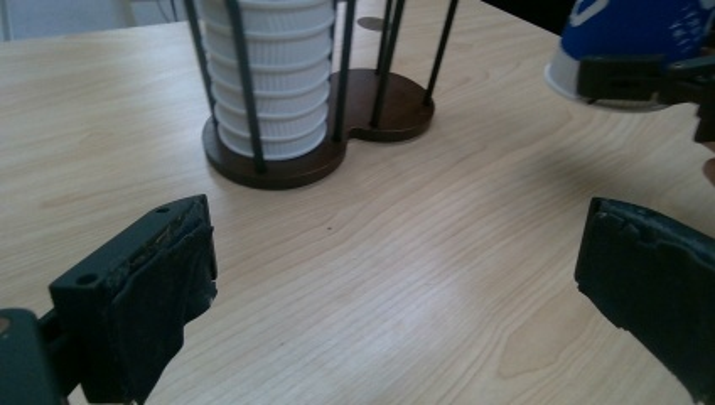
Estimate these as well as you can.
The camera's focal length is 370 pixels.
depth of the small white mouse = Not in the image
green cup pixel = Not in view
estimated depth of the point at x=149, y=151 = 26 cm
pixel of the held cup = x=633, y=39
